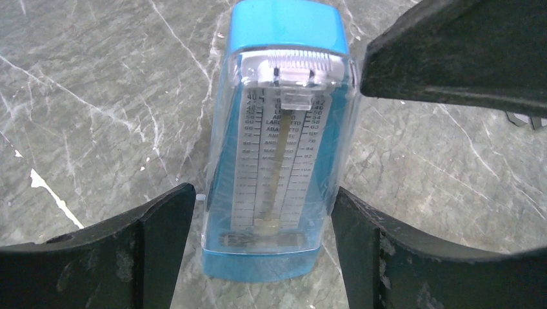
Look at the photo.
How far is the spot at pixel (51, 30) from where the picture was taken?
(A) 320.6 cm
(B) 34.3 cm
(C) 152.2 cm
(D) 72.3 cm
B

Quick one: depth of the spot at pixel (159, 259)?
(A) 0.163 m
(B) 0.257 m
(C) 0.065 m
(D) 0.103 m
D

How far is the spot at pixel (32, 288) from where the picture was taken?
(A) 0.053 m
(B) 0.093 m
A

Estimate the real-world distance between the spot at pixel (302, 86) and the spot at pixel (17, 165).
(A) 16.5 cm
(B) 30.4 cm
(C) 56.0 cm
B

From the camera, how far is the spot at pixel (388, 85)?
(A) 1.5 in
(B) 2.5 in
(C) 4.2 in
B

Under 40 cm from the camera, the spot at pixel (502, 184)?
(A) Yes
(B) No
A

